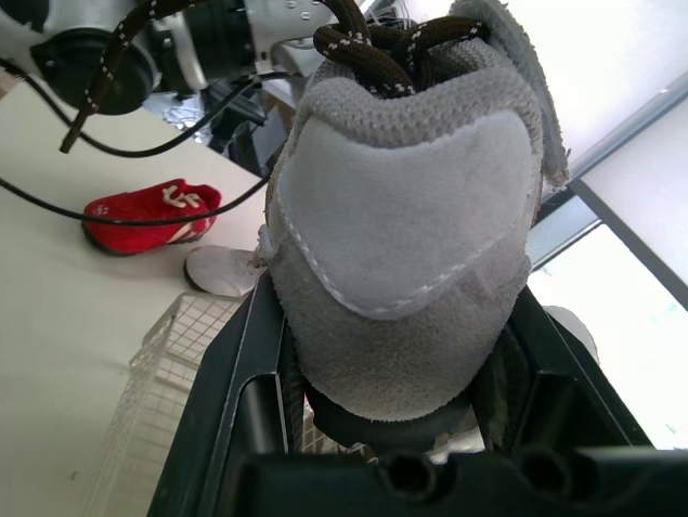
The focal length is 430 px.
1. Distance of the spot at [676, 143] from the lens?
0.910 m
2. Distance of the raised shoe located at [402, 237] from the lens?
0.059 m
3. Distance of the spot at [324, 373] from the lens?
0.071 m
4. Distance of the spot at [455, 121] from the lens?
0.057 m
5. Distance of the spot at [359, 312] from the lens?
0.060 m
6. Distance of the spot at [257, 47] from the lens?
0.281 m
